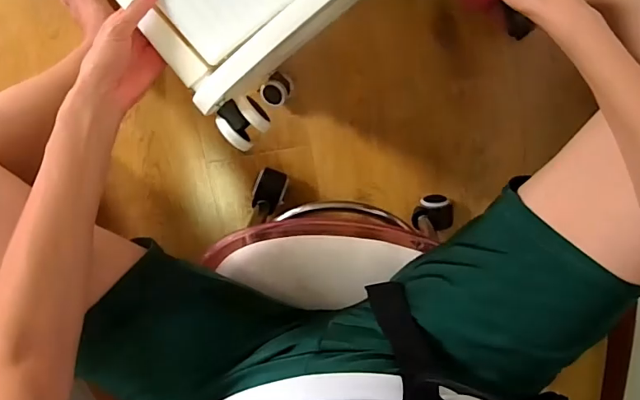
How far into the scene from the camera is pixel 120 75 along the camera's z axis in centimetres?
41.3

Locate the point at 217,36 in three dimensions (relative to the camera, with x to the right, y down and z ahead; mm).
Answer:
(-88, -141, 415)

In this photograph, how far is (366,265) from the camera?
53.0 centimetres

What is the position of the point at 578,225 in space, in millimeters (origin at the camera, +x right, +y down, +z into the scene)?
(203, 23, 362)

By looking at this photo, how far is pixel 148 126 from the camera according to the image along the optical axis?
2.590 feet

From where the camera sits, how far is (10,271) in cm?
33.5

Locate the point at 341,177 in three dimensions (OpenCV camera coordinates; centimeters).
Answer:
(3.4, -3.4, 78.0)

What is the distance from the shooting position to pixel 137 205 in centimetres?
82.6

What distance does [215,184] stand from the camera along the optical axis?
2.626ft

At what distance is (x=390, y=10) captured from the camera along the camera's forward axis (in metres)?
0.696

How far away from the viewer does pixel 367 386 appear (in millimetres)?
368

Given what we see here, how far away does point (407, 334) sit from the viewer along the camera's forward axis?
42.4 centimetres
